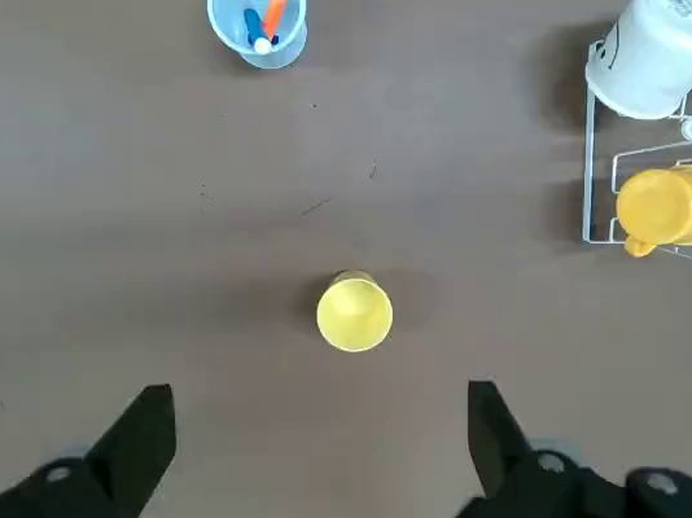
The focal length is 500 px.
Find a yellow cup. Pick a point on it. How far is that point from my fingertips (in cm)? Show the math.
Where the fingertips would meet: pixel (325, 385), depth ≈ 15.6 cm
Yellow cup: pixel (354, 314), depth ≈ 53.3 cm
Ahead = object depth - fingertip depth = 53.3 - 15.6 = 37.7 cm
Right of the fingertips ≈ 1.0 cm
Down from the fingertips ≈ 5.6 cm
Distance = √(ahead² + right² + down²) = √(37.7² + 1.0² + 5.6²) = 38.1 cm
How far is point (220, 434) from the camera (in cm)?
60.6
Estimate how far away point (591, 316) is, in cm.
59.1
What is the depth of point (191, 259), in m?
0.581
